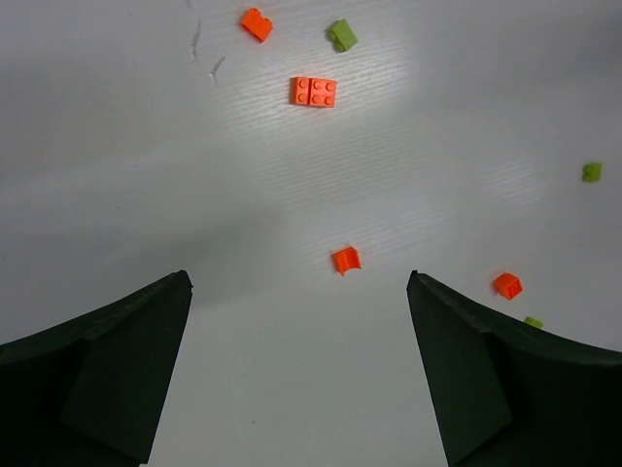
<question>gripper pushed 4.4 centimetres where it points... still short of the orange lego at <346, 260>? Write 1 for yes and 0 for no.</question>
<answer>1</answer>
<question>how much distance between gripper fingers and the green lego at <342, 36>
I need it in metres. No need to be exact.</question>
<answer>0.16</answer>
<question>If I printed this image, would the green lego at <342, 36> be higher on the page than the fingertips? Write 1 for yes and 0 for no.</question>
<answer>1</answer>
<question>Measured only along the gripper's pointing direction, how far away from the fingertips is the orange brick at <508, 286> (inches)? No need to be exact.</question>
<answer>4</answer>
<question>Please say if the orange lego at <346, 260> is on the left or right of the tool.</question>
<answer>right</answer>
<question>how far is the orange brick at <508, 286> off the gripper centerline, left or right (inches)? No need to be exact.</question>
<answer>right 7</answer>
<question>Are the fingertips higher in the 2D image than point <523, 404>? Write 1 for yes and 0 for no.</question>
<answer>1</answer>
